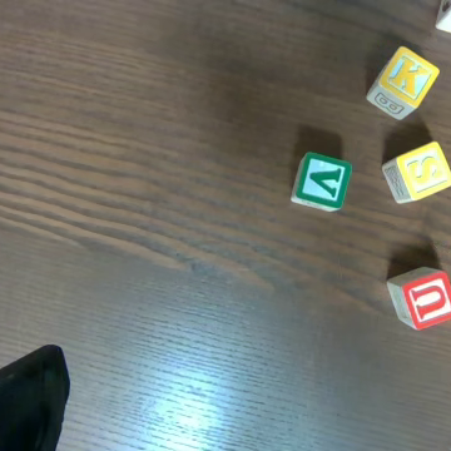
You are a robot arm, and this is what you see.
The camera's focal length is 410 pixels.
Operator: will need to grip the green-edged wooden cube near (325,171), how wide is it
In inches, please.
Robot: 1.2 in
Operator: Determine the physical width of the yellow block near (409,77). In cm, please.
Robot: 3.0 cm
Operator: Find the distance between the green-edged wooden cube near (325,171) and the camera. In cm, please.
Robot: 25.7 cm
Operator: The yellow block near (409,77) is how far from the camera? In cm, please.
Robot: 26.0 cm
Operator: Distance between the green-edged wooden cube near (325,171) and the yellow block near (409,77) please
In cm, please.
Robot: 8.2 cm
